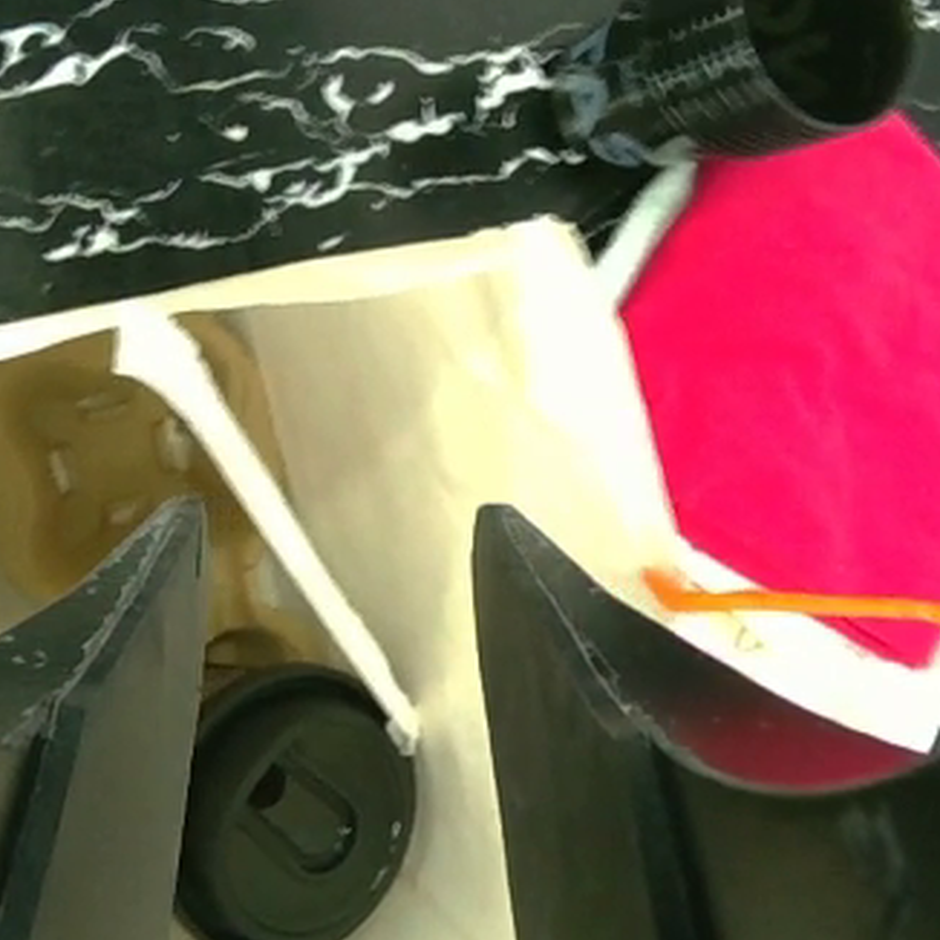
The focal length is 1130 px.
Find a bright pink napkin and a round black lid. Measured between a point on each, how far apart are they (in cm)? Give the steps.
Bright pink napkin: pixel (843, 333), depth ≈ 50.1 cm
Round black lid: pixel (304, 794), depth ≈ 33.4 cm
Gap in the image plane ≈ 27.3 cm
Depth gap = 50.1 - 33.4 = 16.7 cm
Distance = √(gap in the image plane² + depth gap²) = √(27.3² + 16.7²) = 32.0 cm
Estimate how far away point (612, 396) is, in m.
0.210
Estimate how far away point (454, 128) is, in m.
0.498
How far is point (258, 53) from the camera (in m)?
0.465
